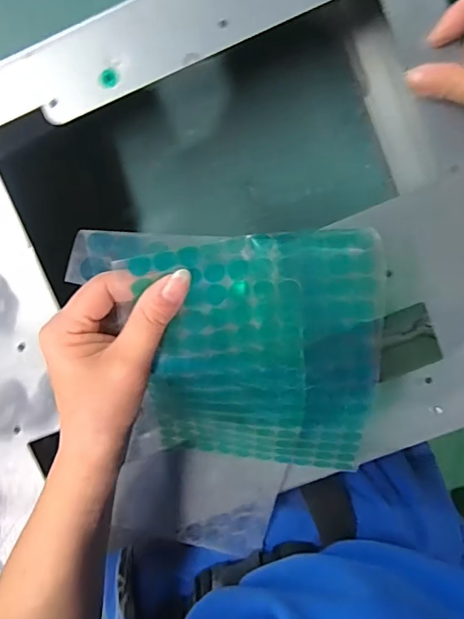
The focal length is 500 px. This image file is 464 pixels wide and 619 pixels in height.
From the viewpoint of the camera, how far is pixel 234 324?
0.27 m

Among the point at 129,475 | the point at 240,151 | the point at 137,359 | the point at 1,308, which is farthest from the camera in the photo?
the point at 240,151

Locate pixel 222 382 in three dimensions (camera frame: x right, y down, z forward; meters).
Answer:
(-0.007, 0.040, 0.288)

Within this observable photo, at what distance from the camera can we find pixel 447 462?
4.510 ft

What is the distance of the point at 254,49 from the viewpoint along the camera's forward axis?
1.388 feet

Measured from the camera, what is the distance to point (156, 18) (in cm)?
29.8

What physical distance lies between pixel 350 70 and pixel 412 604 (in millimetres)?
379

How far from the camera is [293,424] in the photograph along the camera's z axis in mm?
312

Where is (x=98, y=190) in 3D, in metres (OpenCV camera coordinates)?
(-0.130, -0.116, 0.461)

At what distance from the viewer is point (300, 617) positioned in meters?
0.23

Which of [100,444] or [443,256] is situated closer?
[100,444]

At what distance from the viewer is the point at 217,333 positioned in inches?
10.72

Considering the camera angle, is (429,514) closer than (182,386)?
No

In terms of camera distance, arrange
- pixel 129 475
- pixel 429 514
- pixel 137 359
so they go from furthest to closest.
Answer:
pixel 429 514 > pixel 129 475 > pixel 137 359

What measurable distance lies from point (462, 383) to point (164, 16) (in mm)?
312

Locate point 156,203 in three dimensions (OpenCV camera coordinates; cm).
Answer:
(-7.3, -10.2, 45.8)

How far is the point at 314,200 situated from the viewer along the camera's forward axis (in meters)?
0.46

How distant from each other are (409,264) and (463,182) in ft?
0.20

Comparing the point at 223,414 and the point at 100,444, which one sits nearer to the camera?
the point at 100,444

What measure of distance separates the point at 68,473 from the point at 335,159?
0.34 meters

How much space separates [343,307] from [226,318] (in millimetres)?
63

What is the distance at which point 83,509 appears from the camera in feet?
0.87

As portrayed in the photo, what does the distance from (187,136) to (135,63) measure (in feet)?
0.46
